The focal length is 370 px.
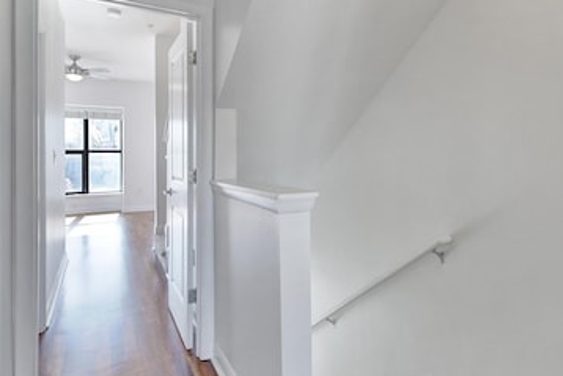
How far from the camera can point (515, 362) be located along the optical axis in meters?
1.58

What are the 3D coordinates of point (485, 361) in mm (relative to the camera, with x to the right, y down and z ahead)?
(1002, 832, 1725)

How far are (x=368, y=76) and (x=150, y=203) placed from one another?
22.3 ft

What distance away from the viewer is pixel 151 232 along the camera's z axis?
6.01 meters

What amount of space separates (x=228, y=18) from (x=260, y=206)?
104 centimetres

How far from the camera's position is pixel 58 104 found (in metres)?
3.65

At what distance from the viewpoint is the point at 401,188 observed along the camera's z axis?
7.27 feet

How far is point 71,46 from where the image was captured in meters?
5.22

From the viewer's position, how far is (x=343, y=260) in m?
2.90

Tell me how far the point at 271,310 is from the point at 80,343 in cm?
175

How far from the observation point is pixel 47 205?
9.35 ft

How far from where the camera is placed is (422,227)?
2.07 metres

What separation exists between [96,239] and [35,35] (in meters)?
4.18

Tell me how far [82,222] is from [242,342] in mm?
6034

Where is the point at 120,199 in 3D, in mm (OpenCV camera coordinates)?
(-3152, 166, 8080)

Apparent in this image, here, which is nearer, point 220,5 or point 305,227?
point 305,227

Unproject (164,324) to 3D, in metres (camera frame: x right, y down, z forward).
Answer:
(-0.77, 0.94, 2.82)

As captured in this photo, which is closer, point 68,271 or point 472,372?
point 472,372

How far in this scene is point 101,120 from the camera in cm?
779

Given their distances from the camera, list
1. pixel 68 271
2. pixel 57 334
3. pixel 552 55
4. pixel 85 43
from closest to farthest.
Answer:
1. pixel 552 55
2. pixel 57 334
3. pixel 68 271
4. pixel 85 43

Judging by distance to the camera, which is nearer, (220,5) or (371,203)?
(220,5)

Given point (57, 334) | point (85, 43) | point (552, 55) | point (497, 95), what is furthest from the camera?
point (85, 43)

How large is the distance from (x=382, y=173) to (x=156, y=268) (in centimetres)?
283
